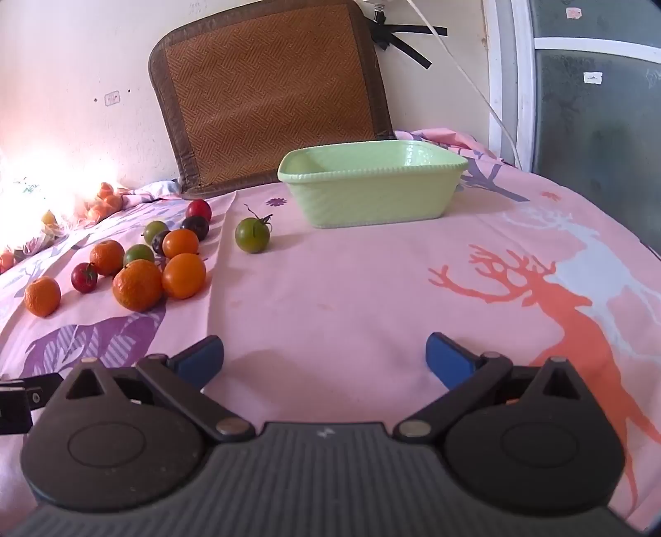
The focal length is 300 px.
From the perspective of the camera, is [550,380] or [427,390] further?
[427,390]

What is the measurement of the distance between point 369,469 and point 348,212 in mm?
227

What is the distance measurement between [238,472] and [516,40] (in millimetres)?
703

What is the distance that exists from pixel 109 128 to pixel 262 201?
15.04 inches

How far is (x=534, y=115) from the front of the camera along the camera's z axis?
1.382 ft

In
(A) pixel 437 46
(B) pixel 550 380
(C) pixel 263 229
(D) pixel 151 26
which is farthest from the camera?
(A) pixel 437 46

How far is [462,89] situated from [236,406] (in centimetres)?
65.2

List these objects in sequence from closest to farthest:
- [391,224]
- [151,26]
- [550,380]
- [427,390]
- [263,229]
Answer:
[550,380] < [427,390] < [263,229] < [391,224] < [151,26]

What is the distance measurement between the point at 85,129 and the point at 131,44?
183 mm

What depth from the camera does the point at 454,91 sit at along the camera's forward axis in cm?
50.8

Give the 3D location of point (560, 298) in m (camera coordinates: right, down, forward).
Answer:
(0.158, 0.023, 0.160)

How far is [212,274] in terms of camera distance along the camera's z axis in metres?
0.218

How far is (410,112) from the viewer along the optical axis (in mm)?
521

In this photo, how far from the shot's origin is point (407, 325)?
6.44 inches

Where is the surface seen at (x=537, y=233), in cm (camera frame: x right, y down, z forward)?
(19.6, -2.9, 23.2)

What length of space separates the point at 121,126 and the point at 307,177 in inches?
17.98

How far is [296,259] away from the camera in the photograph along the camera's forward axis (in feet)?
0.763

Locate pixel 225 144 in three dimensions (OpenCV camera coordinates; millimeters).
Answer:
(-167, -207, 488)

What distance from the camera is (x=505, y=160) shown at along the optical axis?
54.5 cm

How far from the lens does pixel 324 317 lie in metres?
0.176

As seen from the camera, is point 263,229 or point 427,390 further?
point 263,229

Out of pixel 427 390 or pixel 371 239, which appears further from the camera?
pixel 371 239

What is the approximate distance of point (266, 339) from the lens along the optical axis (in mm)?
163
